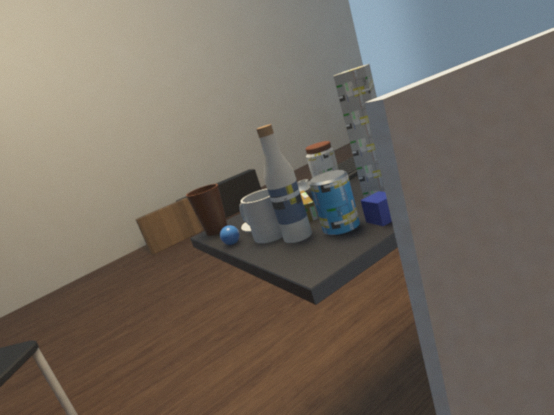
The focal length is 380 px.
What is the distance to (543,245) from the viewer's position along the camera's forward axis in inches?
19.26

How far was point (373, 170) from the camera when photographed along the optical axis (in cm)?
78.3

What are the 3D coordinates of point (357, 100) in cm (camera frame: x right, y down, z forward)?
(15.8, -21.0, 74.1)

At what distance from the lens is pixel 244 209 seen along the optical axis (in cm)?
79.2

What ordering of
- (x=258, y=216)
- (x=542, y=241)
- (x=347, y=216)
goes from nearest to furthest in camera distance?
(x=542, y=241) → (x=347, y=216) → (x=258, y=216)

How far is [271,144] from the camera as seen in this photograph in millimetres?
706

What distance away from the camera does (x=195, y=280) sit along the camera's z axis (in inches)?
100.99

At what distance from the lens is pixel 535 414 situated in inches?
20.42

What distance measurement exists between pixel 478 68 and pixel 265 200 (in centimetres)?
46.6

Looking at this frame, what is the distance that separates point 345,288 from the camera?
1913 mm

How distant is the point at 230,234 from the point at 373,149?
0.350m

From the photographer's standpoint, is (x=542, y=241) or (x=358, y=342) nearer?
(x=542, y=241)

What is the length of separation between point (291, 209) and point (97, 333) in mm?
2040

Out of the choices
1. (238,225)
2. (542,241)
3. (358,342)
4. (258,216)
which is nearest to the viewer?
(542,241)

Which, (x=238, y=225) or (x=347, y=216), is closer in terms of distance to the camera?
(x=347, y=216)

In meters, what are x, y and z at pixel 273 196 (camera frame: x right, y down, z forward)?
(-0.006, -0.022, 0.727)

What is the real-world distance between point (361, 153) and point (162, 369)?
57.59 inches

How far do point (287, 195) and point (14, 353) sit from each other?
1197 millimetres

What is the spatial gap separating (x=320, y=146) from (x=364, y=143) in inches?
5.71

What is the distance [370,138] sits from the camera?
0.761 metres

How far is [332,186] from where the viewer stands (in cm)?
68.1

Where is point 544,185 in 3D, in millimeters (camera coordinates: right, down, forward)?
(338, -28, 476)

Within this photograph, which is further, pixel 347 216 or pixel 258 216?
pixel 258 216
